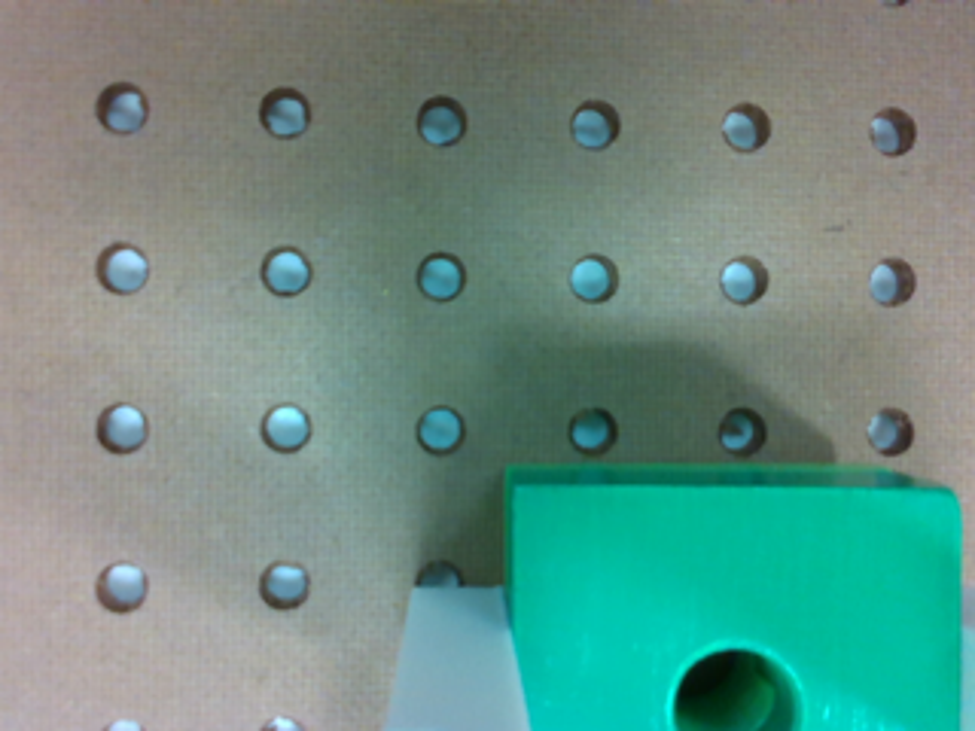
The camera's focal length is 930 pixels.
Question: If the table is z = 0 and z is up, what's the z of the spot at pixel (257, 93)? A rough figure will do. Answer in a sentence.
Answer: The spot at pixel (257, 93) is 0 millimetres above the table.

